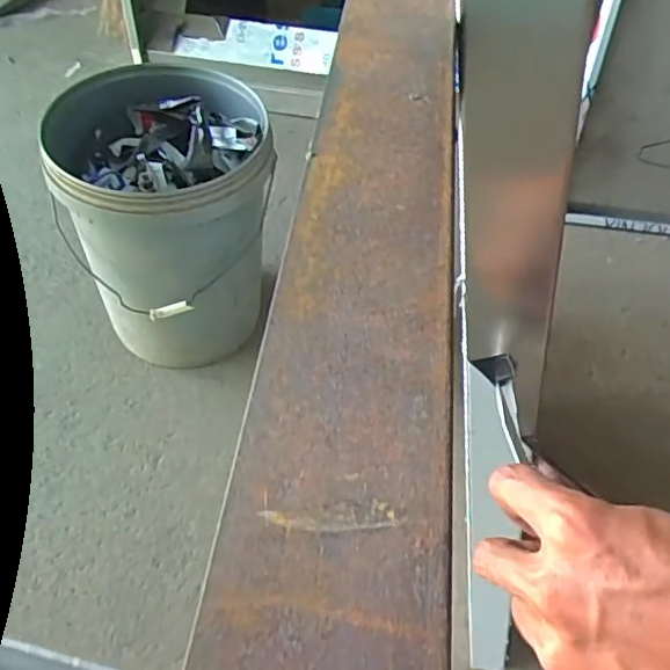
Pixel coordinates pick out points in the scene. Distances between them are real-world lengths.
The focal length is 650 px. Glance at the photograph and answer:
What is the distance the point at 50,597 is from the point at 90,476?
17.6 cm

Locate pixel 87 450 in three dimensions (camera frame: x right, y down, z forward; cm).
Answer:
(-38.1, 17.8, 99.6)

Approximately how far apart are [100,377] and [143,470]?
0.651 feet

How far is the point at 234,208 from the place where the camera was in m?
0.858

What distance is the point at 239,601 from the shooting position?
0.096 metres

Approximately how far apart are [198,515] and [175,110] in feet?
1.950

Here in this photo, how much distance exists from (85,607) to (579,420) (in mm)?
803

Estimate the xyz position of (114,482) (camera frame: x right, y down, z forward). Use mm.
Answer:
(-330, 221, 965)

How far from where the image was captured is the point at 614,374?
112.8 centimetres

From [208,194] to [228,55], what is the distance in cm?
88.7

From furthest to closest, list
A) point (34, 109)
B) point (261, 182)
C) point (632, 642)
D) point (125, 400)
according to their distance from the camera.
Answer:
point (34, 109) → point (125, 400) → point (261, 182) → point (632, 642)

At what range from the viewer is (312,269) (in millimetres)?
141

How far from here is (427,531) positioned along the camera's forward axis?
0.103 m

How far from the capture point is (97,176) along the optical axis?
91.9 centimetres

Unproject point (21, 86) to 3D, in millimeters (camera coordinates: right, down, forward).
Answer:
(-771, -611, 1590)

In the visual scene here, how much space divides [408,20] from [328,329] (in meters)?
0.133

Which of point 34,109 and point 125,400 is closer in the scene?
point 125,400

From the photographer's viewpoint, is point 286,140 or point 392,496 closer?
point 392,496

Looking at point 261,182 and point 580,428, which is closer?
point 261,182

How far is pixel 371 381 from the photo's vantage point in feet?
0.397

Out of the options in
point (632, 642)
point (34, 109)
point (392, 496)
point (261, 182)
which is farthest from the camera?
point (34, 109)

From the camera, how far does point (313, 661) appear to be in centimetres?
9.1

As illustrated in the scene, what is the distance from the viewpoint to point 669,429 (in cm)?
105.3
